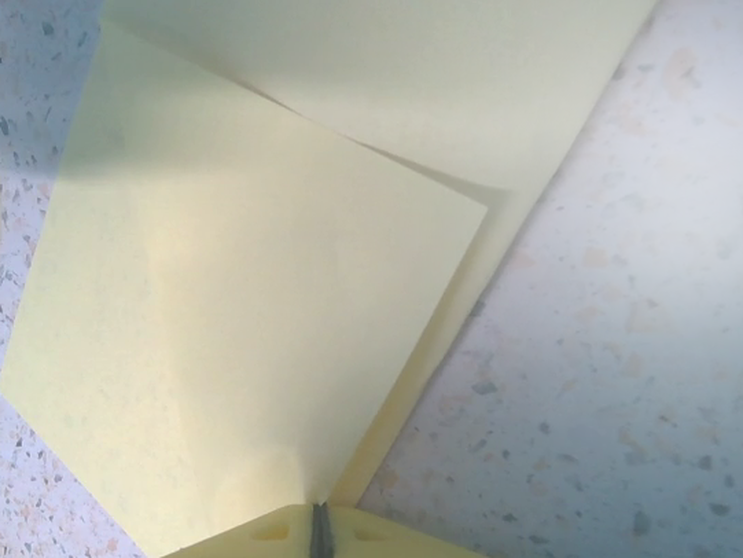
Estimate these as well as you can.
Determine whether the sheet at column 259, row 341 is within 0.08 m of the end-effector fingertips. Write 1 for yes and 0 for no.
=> 1
